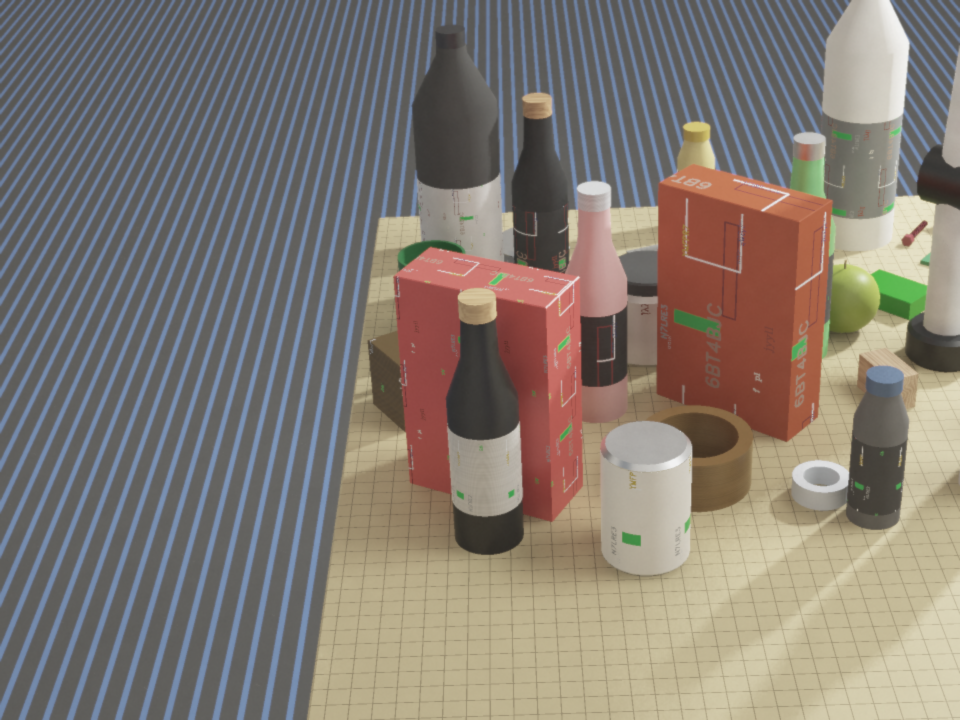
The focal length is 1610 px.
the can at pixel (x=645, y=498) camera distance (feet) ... 4.2
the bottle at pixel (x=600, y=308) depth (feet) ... 4.9
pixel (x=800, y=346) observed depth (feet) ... 4.8
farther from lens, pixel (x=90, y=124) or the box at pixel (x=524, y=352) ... pixel (x=90, y=124)
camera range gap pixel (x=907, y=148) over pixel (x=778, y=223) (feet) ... 8.7
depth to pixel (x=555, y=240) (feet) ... 5.6
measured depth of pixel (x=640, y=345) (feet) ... 5.3
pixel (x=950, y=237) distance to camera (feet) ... 5.0
